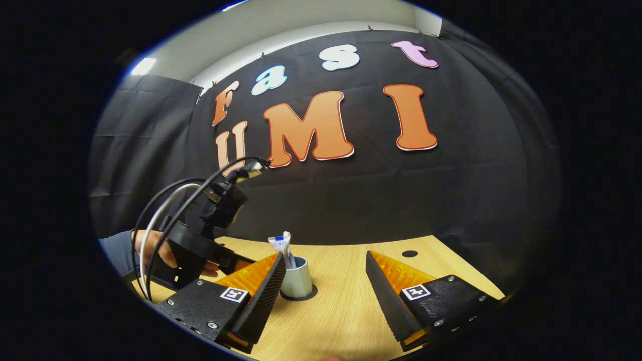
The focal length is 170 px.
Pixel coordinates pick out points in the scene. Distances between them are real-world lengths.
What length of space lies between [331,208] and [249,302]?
1.803ft

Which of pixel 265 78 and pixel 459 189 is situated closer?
pixel 459 189

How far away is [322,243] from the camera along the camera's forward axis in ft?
2.121

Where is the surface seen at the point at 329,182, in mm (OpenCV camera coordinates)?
(42, -55, 594)

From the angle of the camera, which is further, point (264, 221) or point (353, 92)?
point (264, 221)

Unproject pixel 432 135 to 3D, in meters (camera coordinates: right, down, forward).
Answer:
(0.392, -0.238, 0.435)

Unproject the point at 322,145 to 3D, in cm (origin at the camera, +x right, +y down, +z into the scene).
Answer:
(1.5, -20.7, 57.3)

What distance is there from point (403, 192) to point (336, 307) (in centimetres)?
45.2

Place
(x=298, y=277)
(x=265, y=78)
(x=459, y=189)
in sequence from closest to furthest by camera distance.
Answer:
(x=298, y=277) → (x=459, y=189) → (x=265, y=78)

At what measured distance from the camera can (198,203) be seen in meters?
0.808

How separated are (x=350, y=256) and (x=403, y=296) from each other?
47.6 centimetres

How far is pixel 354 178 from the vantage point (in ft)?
1.841

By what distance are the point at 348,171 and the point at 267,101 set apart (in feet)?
1.747

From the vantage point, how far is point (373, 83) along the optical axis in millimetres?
461

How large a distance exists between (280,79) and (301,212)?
71.4 centimetres

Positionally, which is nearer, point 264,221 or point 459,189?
point 459,189

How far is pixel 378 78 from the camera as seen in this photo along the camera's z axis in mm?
450

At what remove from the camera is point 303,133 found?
0.589m

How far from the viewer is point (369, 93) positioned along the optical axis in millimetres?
477

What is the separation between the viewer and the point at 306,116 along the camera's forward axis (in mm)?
574

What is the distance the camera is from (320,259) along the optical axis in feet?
1.713

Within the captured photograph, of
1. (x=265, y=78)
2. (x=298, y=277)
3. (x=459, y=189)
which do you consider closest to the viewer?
(x=298, y=277)

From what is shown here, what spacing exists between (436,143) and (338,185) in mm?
398
